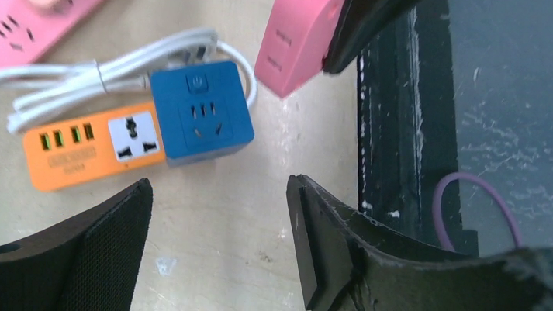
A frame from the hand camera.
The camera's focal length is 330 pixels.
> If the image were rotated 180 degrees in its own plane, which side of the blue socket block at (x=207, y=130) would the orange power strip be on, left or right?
right
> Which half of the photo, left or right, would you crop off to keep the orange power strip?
right
